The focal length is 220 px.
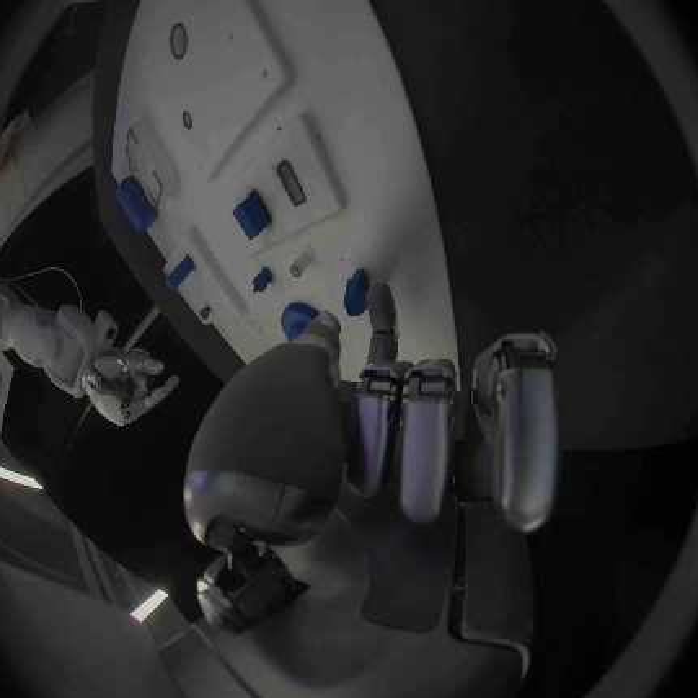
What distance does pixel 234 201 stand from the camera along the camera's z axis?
0.141 m

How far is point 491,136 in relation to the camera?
0.072m

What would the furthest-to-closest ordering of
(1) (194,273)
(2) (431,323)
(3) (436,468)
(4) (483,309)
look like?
(1) (194,273) → (2) (431,323) → (4) (483,309) → (3) (436,468)

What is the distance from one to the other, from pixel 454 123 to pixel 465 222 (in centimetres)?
4.5

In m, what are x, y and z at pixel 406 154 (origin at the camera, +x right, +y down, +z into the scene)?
(0.030, -0.079, 0.092)

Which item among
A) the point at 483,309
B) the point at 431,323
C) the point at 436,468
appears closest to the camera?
the point at 436,468

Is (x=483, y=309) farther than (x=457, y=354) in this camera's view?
No

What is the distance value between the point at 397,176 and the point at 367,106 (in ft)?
0.110

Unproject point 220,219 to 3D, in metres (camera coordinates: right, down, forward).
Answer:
(-0.111, -0.090, 0.159)

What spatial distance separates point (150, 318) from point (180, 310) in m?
0.928

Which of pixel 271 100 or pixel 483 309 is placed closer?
pixel 271 100

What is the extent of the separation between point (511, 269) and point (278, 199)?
6.08 inches

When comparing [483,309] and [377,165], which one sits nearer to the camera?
[377,165]

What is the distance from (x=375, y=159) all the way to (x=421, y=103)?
0.034m

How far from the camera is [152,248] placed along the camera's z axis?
0.278m

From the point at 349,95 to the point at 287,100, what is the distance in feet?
0.123

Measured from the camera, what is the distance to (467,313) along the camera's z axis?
0.146 meters

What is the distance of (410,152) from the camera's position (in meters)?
0.091

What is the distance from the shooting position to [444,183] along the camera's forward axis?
9.8 centimetres

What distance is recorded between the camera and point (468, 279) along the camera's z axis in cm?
12.9

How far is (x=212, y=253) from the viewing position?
0.686 ft

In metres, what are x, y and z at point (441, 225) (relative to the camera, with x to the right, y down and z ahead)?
(0.054, -0.058, 0.115)

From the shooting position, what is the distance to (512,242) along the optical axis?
100mm
